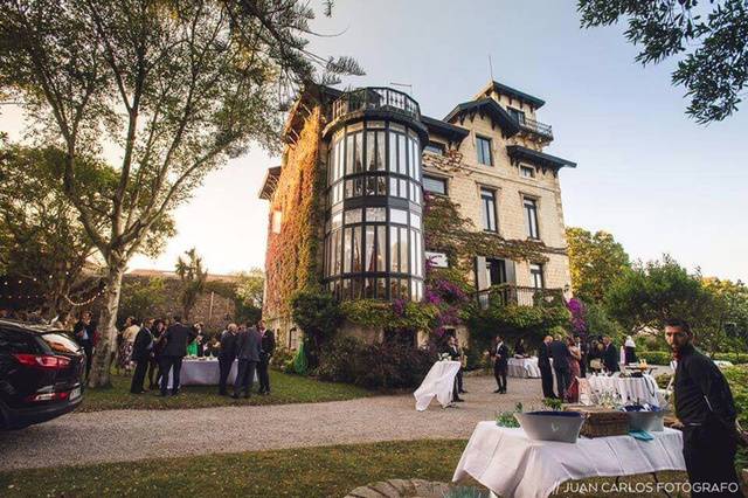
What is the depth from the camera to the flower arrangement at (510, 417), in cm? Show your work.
Opposite edges: (495, 421), (518, 421)
Actual size across the line of sight ≈ 21.0 cm
Apparent size = 518 − 495 = 23 px
Focal length ≈ 380 px
Distance = focal length × actual size ÷ apparent size = 380 × 21.0 ÷ 23 = 347.0 cm
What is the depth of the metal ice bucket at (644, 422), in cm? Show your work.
Opposite edges: (629, 422), (663, 420)
Actual size across the line of sight ≈ 29.0 cm
Apparent size = √((663 − 629)² + (422 − 420)²) = 34 px
Distance = focal length × actual size ÷ apparent size = 380 × 29.0 ÷ 34 = 324.1 cm
